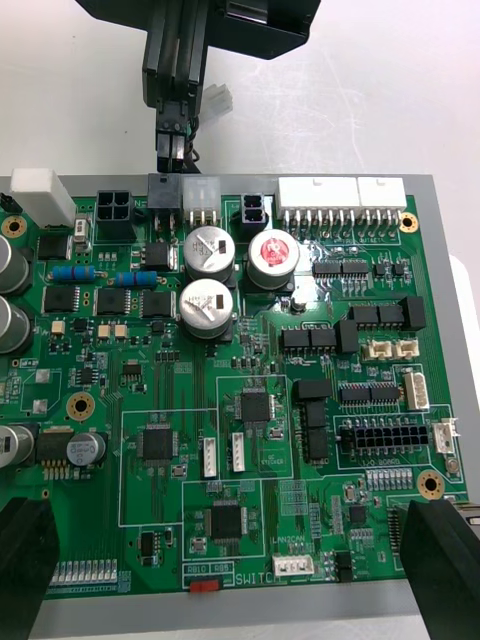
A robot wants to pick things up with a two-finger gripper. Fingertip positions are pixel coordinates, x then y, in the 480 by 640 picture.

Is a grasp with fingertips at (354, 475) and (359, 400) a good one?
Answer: Yes

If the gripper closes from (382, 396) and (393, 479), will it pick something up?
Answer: Yes

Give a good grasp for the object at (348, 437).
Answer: [[375, 394], [385, 483]]

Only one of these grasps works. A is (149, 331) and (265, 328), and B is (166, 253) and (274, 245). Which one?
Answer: A

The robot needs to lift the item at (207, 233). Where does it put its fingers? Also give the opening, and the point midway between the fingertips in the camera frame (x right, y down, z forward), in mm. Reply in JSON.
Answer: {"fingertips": [[161, 212], [254, 378]], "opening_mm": 72, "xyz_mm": [-10, -11, 142]}

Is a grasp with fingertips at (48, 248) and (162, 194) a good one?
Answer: No

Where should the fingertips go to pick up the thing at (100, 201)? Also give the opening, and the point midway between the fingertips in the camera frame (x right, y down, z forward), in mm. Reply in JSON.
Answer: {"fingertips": [[118, 188], [120, 257]], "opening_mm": 29, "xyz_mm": [-44, -37, 148]}

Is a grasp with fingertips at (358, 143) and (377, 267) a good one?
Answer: Yes

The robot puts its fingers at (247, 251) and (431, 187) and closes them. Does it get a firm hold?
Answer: No

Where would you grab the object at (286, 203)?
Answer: [[319, 147], [349, 275]]

